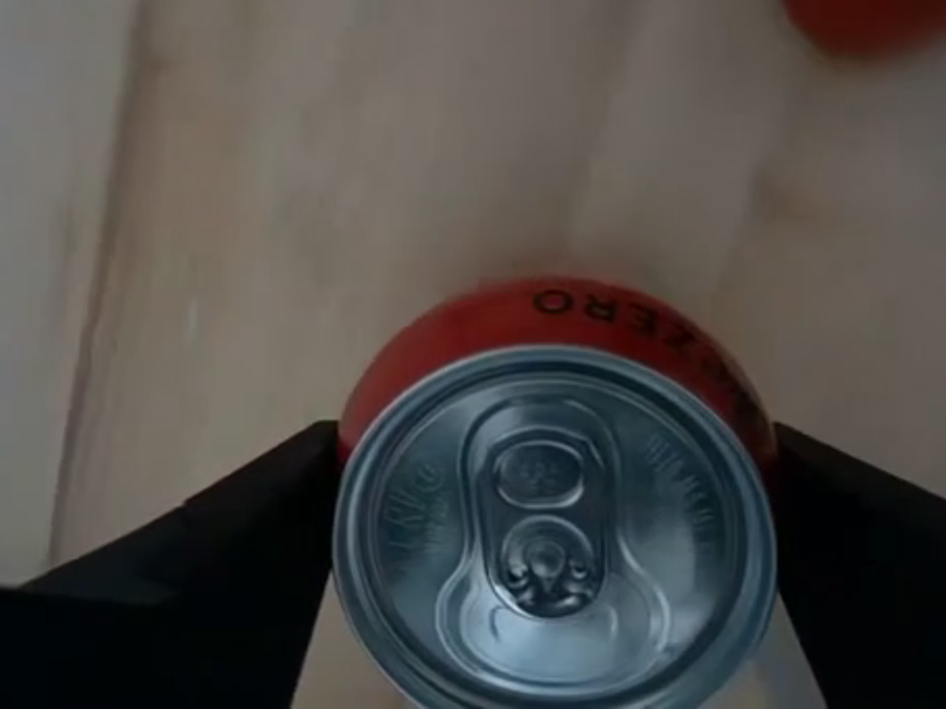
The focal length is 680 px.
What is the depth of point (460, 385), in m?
0.082
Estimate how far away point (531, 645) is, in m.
0.084
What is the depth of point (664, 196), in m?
0.187
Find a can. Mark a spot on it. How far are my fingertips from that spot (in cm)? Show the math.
Where the fingertips would meet: pixel (545, 458), depth ≈ 11.0 cm
Can: pixel (554, 529), depth ≈ 8.3 cm
Forward = object depth - fingertip depth = 8.3 - 11.0 = -2.7 cm
Right of the fingertips ≈ -0.1 cm
Down from the fingertips ≈ 0.4 cm
Total distance = √(forward² + right² + down²) = √((-2.7)² + (-0.1)² + 0.4²) = 2.7 cm
